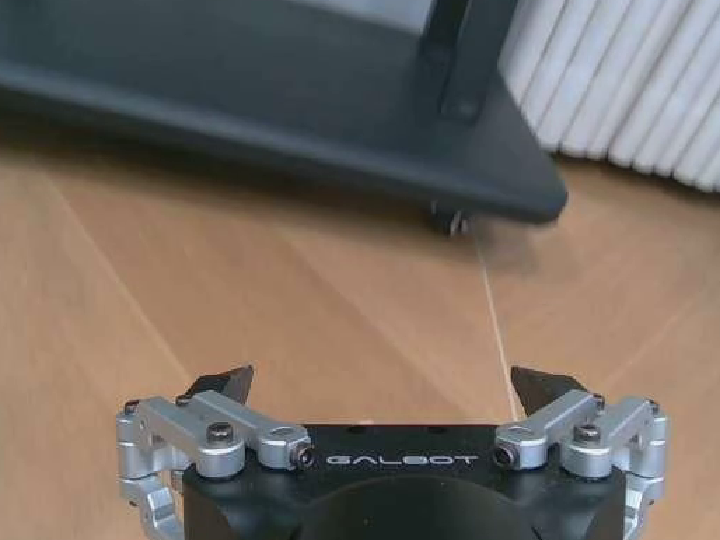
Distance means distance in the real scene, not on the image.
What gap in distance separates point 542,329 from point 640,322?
4.88 inches

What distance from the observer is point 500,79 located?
70.3 centimetres

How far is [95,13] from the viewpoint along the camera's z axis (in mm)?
510

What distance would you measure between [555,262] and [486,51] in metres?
0.23

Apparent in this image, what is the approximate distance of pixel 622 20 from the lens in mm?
640

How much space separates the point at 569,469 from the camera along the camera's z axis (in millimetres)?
122

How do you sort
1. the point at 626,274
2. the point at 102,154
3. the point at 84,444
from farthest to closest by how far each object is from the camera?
1. the point at 626,274
2. the point at 102,154
3. the point at 84,444

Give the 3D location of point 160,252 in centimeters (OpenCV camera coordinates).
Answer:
(-15.5, -1.3, 42.5)

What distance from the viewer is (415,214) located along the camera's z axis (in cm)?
57.7

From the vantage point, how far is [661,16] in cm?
63.3

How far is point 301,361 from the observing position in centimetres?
38.1

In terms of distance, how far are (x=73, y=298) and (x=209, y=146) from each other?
155 mm

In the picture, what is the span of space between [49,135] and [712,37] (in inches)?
28.79

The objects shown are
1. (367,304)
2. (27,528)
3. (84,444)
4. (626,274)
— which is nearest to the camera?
(27,528)

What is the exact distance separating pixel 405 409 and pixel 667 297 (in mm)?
375

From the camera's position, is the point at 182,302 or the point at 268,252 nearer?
the point at 182,302

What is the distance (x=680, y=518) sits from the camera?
0.37 meters

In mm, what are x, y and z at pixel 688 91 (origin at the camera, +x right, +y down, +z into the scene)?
(414, -225, 682)

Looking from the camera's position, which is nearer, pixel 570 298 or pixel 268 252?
pixel 268 252

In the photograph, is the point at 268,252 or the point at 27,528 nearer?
the point at 27,528

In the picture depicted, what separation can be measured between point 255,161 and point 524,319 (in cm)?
26.9

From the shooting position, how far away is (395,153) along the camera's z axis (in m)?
0.47

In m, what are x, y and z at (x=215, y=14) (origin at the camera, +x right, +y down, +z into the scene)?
(-0.159, -0.282, 0.594)
